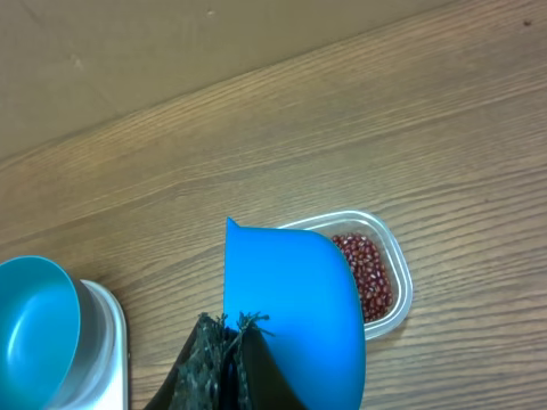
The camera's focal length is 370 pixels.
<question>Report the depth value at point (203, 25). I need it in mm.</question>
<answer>469 millimeters</answer>
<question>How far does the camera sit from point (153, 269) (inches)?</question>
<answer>17.9 inches</answer>
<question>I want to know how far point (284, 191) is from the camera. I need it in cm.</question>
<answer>46.3 centimeters</answer>
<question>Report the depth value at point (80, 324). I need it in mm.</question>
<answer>337 millimeters</answer>
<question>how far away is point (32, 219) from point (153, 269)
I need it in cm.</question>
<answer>23.2 centimeters</answer>
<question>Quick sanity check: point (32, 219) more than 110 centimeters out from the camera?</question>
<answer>no</answer>
